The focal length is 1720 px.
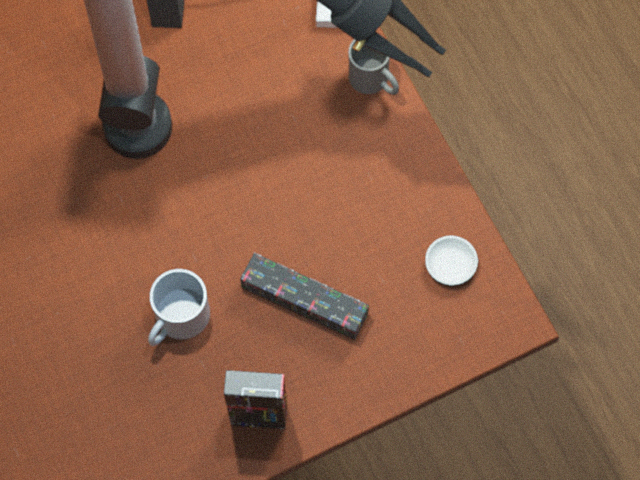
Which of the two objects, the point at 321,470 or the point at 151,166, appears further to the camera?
the point at 321,470

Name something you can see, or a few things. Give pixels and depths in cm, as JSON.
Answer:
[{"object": "mug", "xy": [370, 71], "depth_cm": 274.7}]

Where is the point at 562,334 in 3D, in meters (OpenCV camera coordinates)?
(0.482, 0.188, 3.410)

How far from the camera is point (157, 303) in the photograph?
8.780 feet

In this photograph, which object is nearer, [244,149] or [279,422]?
[279,422]

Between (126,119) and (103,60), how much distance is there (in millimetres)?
160

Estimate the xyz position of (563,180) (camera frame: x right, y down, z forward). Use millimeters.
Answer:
(501, -122, 3530)

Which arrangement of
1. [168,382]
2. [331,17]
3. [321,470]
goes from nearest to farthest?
1. [331,17]
2. [168,382]
3. [321,470]

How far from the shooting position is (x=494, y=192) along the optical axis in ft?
11.555

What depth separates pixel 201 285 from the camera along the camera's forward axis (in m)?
2.626

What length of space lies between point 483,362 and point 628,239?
926 millimetres

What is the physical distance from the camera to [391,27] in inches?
144.21

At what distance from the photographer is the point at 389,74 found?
275.3 centimetres

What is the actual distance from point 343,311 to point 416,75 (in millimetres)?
1091

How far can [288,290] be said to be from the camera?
8.718 feet

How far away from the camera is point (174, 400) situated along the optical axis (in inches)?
103.87

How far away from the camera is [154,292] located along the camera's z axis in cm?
263.0

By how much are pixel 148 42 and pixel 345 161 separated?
39.3cm
